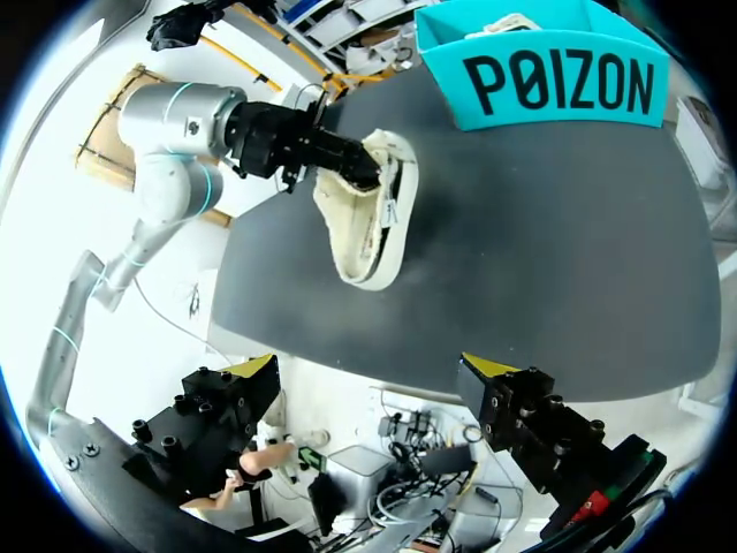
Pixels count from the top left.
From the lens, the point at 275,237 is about 53.6 cm away.
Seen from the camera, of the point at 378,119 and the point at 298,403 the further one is the point at 298,403.
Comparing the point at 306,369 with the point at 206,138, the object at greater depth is the point at 306,369.
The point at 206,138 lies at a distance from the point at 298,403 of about 153.4 cm.
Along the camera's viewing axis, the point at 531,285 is 22.3 cm out.
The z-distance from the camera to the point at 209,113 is 17.2 cm.
